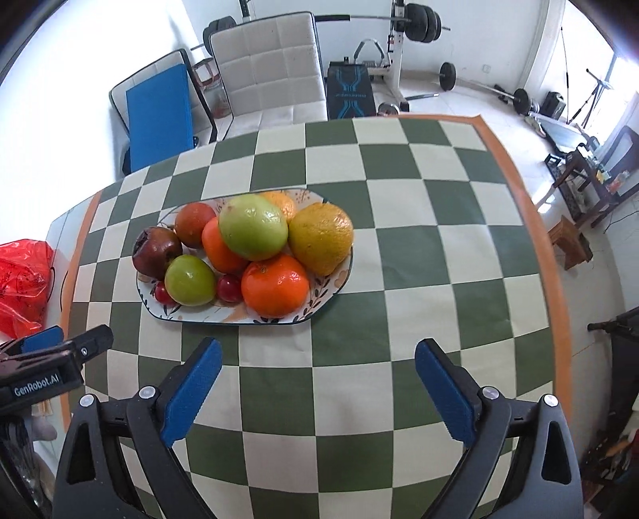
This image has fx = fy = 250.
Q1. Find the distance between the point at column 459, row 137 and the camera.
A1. Roughly 316 mm.

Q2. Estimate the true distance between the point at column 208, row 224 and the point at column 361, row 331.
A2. Somewhere around 185 mm.

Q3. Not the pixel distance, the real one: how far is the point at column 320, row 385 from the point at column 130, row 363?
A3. I get 254 mm.

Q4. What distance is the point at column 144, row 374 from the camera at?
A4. Around 236 mm.

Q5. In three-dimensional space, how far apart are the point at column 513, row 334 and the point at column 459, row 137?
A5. approx 315 mm

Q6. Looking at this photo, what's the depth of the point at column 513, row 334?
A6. Close to 211 mm.

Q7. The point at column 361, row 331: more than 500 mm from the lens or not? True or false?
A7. false

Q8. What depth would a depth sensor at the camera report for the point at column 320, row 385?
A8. 221 mm or so.

